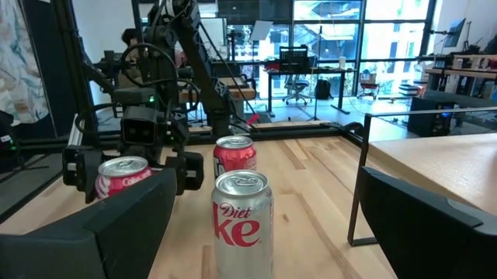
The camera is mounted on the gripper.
### When the silver-and-red can located at (123, 170) is pulled away from the Diet Coke can located at (242, 194), which side of the silver-and-red can located at (123, 170) goes last, right or left?
right

### If you sort the Diet Coke can located at (242, 194) and the silver-and-red can located at (123, 170) by x ascending, which is at index 0, the silver-and-red can located at (123, 170) or the Diet Coke can located at (242, 194)?
the silver-and-red can

